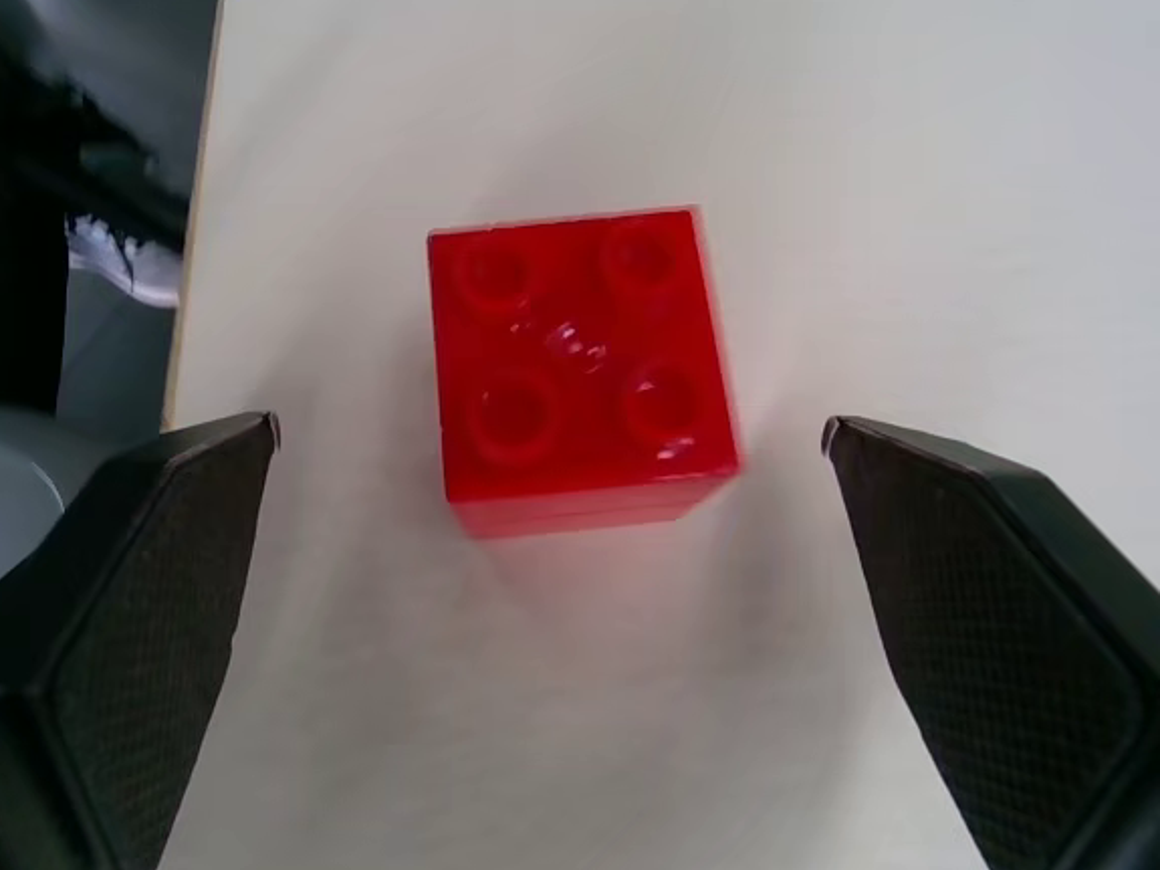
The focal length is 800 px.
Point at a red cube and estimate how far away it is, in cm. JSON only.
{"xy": [584, 408], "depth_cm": 9.0}
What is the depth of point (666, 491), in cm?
9.8
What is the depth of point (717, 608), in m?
0.117
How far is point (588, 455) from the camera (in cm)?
8.9
